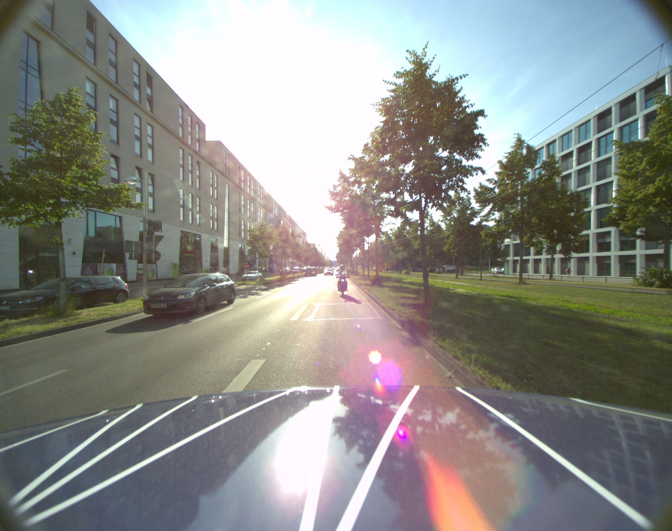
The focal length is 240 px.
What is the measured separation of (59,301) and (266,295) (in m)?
8.72

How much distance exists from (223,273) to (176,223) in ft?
45.6

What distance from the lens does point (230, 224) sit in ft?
158

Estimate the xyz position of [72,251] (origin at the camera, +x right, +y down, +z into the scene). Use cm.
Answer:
(-2188, -137, 1950)

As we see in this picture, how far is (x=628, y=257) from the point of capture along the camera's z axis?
30677 mm

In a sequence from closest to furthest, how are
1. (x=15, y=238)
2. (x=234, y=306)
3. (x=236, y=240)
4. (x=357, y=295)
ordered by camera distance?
(x=234, y=306), (x=357, y=295), (x=15, y=238), (x=236, y=240)

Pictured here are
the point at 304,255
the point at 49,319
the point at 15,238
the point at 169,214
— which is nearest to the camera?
the point at 49,319

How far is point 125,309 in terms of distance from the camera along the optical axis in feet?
32.5

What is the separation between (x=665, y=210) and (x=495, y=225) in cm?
970

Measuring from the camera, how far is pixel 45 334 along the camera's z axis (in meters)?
6.25

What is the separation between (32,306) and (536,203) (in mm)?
25851

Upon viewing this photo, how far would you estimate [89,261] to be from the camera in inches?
830

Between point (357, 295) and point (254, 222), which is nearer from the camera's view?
point (357, 295)

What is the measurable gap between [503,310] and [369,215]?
1151 cm

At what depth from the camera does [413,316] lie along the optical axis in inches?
275

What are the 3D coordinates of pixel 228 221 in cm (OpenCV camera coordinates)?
(-2195, -950, 4778)

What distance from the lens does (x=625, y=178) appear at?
60.3 ft

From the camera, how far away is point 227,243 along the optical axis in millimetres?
46950

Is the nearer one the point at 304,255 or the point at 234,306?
the point at 234,306

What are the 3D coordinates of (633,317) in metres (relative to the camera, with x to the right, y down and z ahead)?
(9.11, 1.51, 7.27)

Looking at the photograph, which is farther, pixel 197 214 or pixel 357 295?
pixel 197 214

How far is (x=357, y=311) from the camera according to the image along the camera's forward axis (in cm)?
893

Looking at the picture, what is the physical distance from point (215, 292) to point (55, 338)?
428 centimetres
